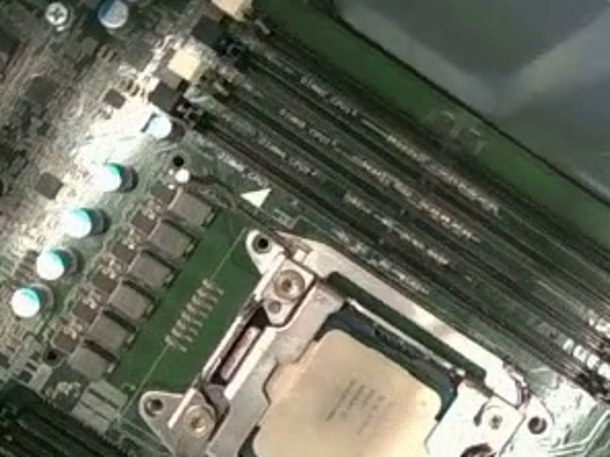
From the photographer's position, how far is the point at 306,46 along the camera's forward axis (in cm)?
23.0

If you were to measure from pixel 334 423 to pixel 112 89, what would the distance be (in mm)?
113

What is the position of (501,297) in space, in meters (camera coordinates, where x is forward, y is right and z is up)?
(0.232, 0.057, -0.020)

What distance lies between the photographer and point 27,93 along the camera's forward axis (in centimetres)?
23.5

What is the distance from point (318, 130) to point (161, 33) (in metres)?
0.052

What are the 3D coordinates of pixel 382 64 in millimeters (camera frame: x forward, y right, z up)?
(231, 22, 46)

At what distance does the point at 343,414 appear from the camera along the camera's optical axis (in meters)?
0.228

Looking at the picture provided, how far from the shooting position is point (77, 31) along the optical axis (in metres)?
0.234

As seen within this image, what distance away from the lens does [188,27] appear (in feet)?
0.758

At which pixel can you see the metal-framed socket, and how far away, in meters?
(233, 348), 0.233 meters

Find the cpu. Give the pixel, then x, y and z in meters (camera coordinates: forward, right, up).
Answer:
(345, 414), at (0.228, 0.011, -0.052)

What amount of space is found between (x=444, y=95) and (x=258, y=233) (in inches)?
2.59

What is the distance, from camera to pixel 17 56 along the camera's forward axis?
23.5 centimetres

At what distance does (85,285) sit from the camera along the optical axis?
23.7cm

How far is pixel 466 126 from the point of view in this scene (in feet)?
0.755

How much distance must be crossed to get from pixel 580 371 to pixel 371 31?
11.4cm
